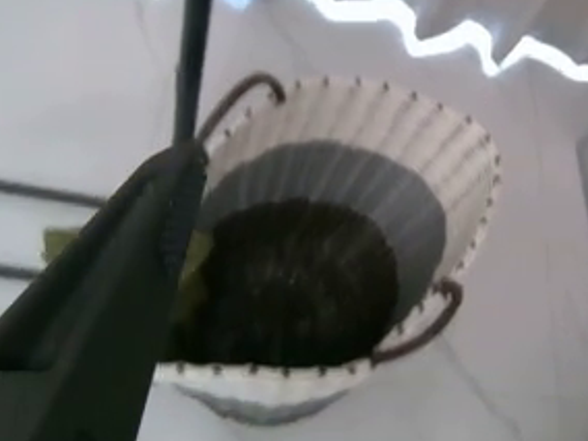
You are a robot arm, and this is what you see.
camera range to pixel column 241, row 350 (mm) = 1123
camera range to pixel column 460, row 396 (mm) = 1164
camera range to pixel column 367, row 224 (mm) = 1104
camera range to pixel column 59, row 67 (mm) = 1298
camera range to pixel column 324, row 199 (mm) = 1082
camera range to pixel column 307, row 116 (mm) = 886
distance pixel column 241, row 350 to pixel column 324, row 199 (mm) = 279
